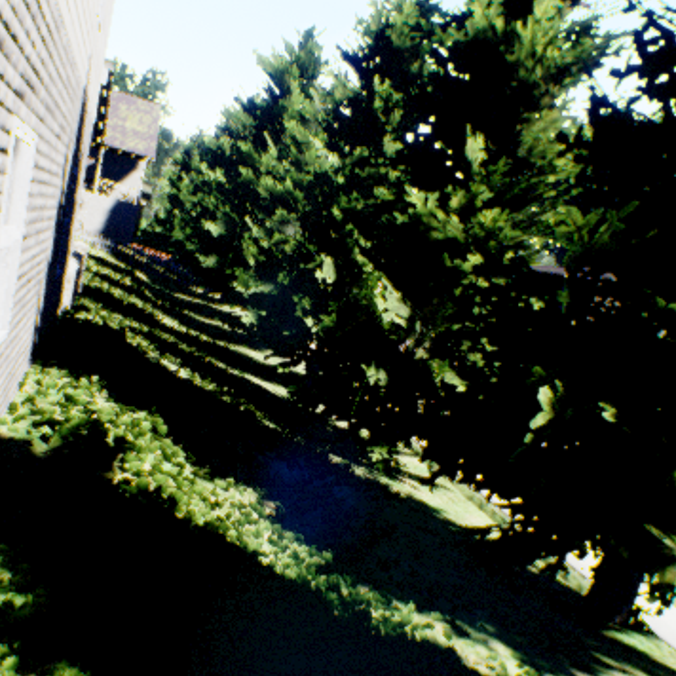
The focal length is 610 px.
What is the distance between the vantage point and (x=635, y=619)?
679 centimetres

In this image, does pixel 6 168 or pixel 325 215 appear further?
pixel 325 215

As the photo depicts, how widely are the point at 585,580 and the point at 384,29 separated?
12.7 metres

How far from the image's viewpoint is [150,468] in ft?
17.9

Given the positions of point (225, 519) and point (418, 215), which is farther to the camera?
point (418, 215)

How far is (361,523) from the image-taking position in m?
7.10

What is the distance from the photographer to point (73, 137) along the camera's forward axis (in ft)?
25.0

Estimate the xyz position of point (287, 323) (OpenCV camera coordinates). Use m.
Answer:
(-1.37, -0.32, 15.86)

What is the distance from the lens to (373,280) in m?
15.0

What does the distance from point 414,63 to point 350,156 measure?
2812 millimetres

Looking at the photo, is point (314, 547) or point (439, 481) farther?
point (439, 481)

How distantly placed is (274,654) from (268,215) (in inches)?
745

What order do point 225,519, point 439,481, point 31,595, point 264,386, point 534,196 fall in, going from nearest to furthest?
point 31,595 → point 225,519 → point 534,196 → point 439,481 → point 264,386

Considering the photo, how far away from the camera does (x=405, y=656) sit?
14.3 ft

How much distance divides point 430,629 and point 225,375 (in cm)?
964

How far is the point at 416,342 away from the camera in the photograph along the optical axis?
34.4 ft

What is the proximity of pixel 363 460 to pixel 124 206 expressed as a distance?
3872cm

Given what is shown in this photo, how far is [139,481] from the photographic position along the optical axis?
193 inches

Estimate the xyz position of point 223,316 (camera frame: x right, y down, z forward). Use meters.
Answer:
(-5.45, -0.94, 28.15)

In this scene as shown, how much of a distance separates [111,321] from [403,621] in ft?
28.7

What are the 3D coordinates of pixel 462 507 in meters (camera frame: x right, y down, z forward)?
(2.20, 3.09, 10.91)

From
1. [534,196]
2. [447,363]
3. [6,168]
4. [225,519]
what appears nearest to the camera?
[6,168]

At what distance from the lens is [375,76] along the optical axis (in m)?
16.0
